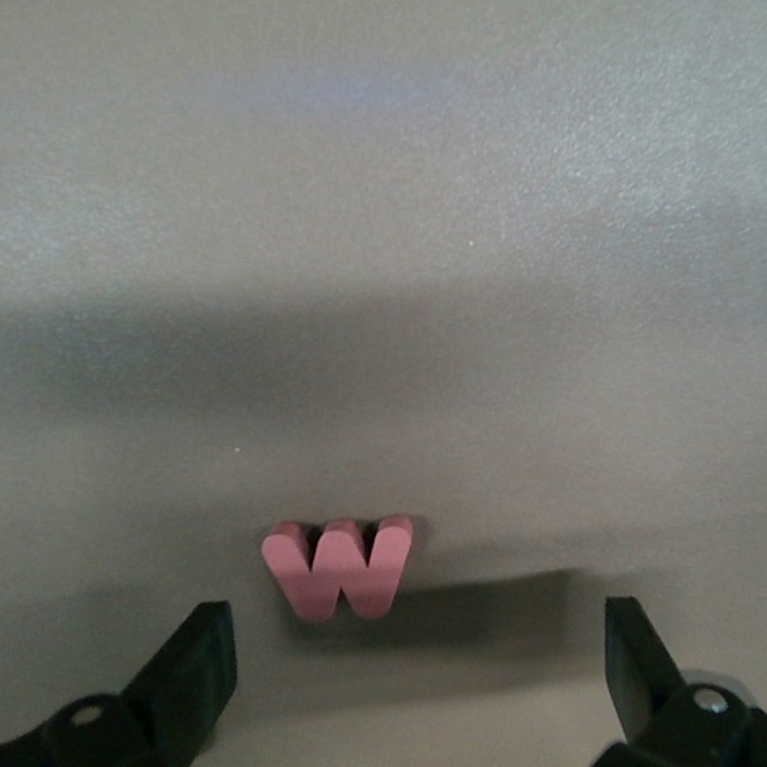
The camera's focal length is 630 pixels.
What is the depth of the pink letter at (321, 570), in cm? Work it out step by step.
True size ≈ 3.0 cm
Edges: (274, 574), (402, 565)
Size in pixels = √((402 - 274)² + (574 - 565)²) = 128 px
Distance from the camera = focal length × true size / size in pixels = 630 × 3.0 / 128 = 14.8 cm
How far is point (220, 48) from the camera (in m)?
0.137
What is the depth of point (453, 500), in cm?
15.6
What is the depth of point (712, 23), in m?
0.139
